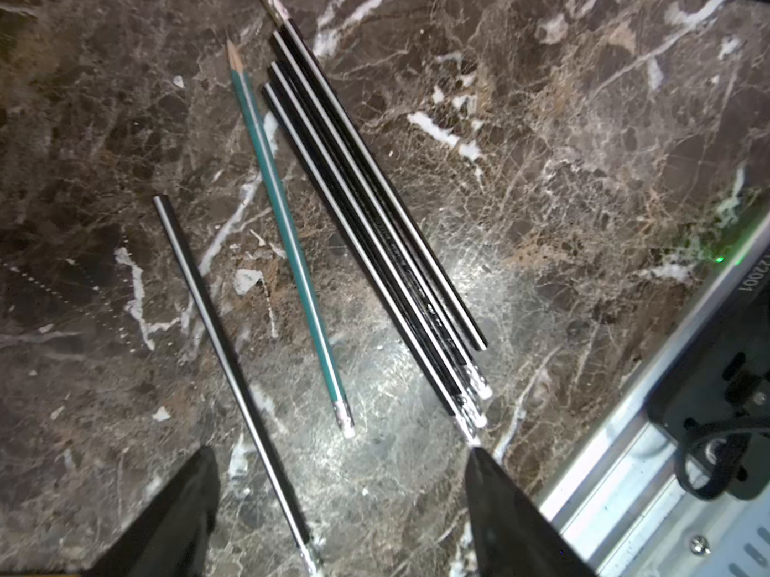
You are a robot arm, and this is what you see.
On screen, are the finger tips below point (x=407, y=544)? no
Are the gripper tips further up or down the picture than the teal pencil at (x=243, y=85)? down
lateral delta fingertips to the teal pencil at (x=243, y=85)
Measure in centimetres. left by 4.3 centimetres
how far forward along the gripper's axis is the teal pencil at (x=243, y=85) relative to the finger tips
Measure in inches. 4.7 inches
